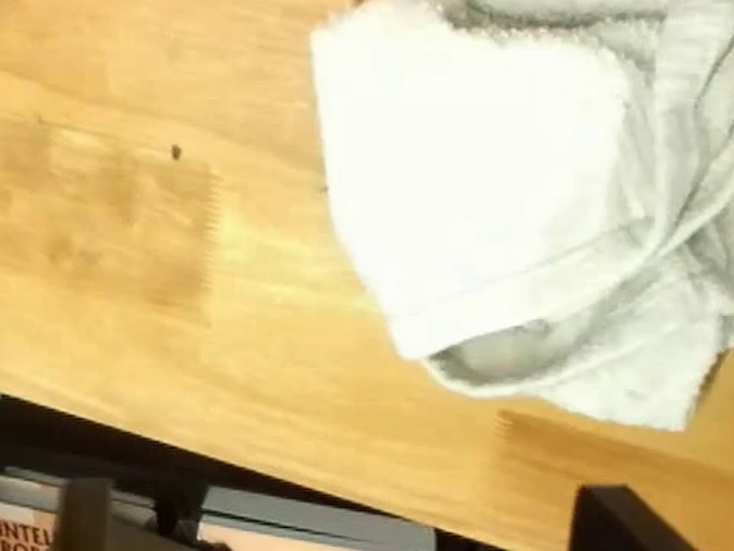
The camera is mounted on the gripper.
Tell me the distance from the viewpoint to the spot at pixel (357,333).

48.4 cm

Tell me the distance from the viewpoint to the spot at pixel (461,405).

49.1 cm

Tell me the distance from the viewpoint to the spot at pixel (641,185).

35.5 cm

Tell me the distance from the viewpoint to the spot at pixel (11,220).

49.4 cm

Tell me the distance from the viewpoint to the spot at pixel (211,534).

99.5 cm

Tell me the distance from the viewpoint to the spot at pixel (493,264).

38.0 cm

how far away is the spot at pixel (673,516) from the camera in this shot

50.0 cm

